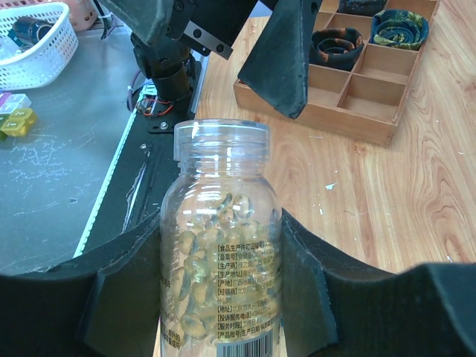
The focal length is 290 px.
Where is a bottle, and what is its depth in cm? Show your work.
Pixel: (220, 212)
Opposite edges: (161, 237), (279, 238)
Apparent span = √((279 − 161)² + (238 − 237)²) = 118 px
Actual span ≈ 4.4 cm
Depth = focal length × actual span ÷ apparent span = 290 × 4.4 ÷ 118 = 10.8 cm
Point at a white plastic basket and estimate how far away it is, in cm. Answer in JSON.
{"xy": [33, 68], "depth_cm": 60.2}
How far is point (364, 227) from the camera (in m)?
0.367
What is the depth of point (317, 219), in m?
0.383
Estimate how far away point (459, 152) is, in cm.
40.7
